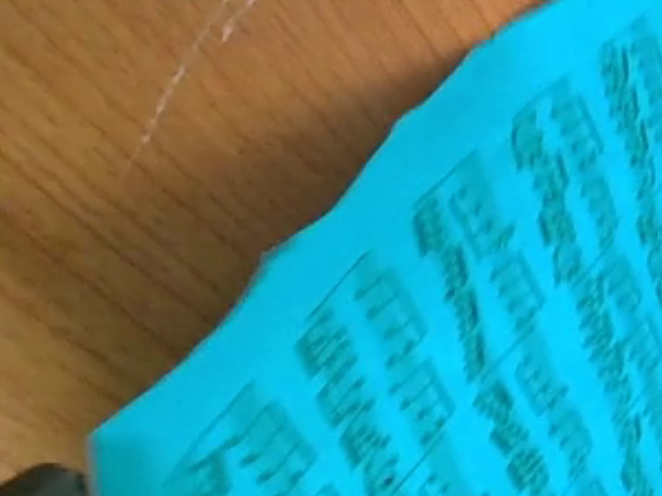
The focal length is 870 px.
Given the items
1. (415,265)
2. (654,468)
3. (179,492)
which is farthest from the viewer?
(654,468)

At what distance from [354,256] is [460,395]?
0.050m

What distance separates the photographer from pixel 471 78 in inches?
7.74

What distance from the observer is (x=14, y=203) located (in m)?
0.143

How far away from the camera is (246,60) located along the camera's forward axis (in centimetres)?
16.3

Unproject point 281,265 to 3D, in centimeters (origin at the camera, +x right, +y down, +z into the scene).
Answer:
(-0.9, 0.3, 16.9)

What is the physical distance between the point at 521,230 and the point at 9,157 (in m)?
0.120

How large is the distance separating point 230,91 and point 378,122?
0.117ft

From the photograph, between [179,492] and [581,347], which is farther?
[581,347]

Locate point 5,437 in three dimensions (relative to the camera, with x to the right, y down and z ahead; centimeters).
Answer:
(-5.1, 3.0, 14.8)

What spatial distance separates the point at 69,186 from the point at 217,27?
3.8 centimetres

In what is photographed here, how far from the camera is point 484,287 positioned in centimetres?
20.7

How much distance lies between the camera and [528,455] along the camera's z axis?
0.740ft

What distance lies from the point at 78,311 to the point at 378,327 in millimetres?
63

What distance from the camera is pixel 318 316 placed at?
0.176 metres

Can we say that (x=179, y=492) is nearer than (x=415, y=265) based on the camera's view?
Yes

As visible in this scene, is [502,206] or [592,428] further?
[592,428]

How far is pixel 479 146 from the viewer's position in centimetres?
20.0

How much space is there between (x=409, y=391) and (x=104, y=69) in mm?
95

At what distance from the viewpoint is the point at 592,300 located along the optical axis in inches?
9.22

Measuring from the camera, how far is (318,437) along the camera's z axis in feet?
0.591

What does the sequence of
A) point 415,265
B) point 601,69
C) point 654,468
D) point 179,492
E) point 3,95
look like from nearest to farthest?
1. point 3,95
2. point 179,492
3. point 415,265
4. point 601,69
5. point 654,468

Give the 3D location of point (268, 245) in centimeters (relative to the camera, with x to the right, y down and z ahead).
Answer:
(-1.2, -0.1, 17.2)
